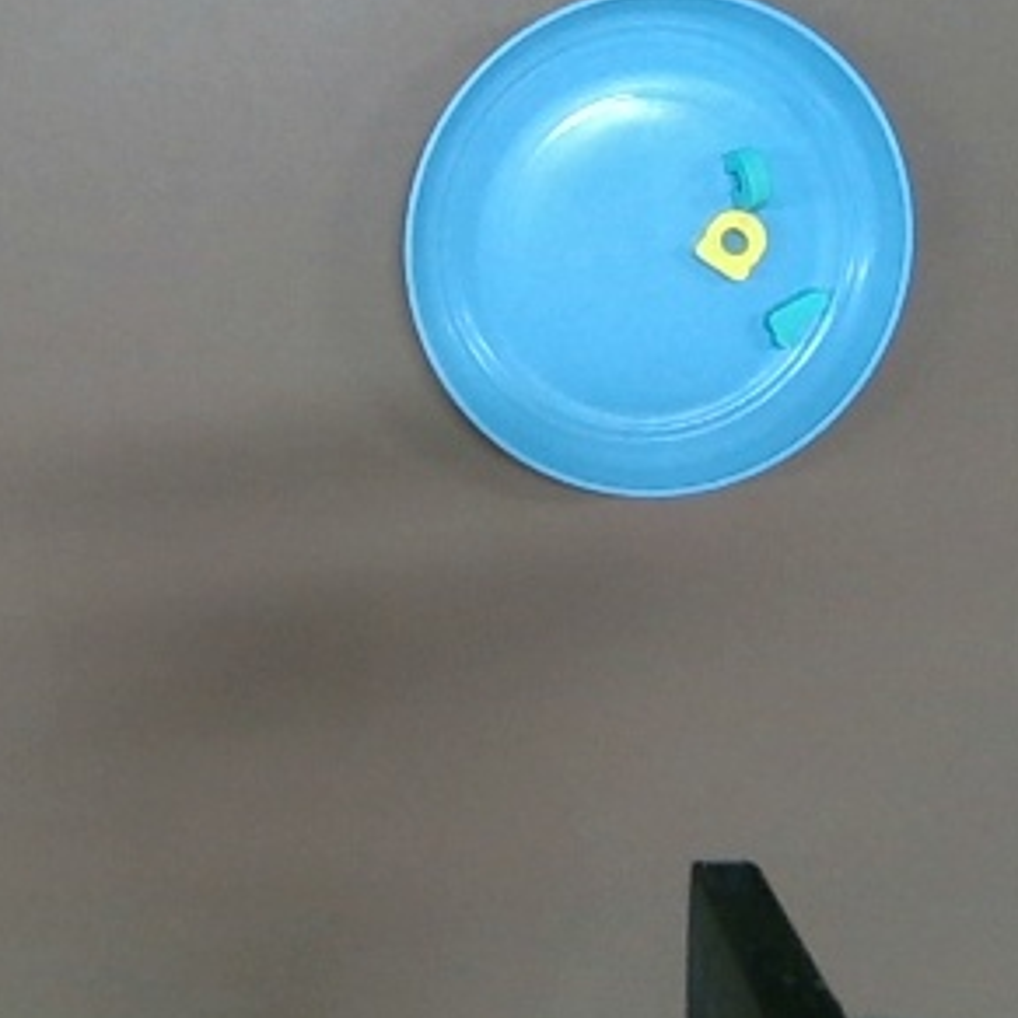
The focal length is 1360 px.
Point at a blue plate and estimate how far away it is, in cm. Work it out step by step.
Pixel: (627, 372)
Endpoints: (407, 241), (911, 241)
Apparent span = 911 − 407 = 504 px
Actual span ≈ 19.6 cm
Distance = focal length × actual span / apparent span = 1360 × 19.6 / 504 = 52.9 cm
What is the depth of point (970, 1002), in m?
0.610
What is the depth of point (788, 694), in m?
0.581
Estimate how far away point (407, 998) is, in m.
0.602
